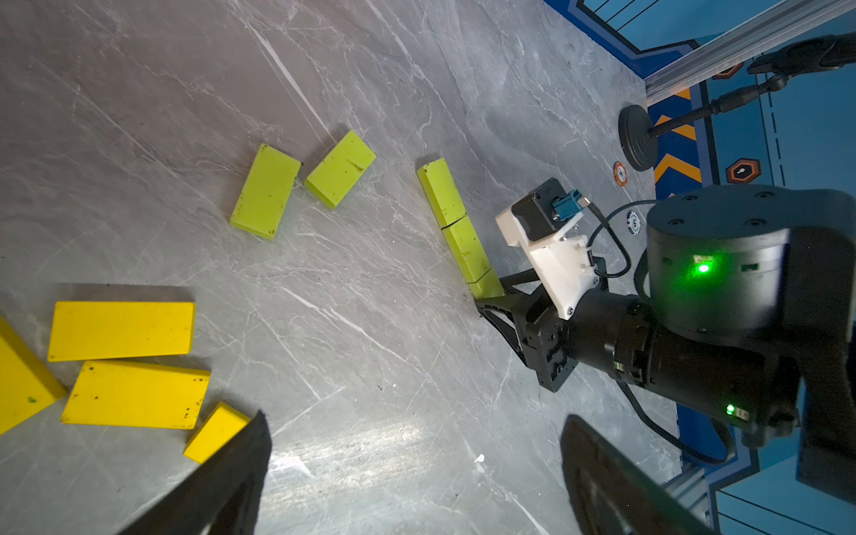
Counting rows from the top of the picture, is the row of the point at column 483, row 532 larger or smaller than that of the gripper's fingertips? The row number is larger for the point at column 483, row 532.
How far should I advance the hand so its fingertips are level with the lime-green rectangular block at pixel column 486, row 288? Roughly 20.7 cm ahead of the tips.
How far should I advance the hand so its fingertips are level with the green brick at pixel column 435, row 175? Roughly 23.9 cm ahead of the tips.
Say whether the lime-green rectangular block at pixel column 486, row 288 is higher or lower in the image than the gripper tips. The lime-green rectangular block at pixel column 486, row 288 is higher in the image.
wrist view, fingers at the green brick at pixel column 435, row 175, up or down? Up, in the camera frame.
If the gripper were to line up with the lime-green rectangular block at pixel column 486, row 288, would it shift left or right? My answer: right.
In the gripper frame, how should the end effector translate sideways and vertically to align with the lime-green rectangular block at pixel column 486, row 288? Shift 7.1 cm right and 7.6 cm down.
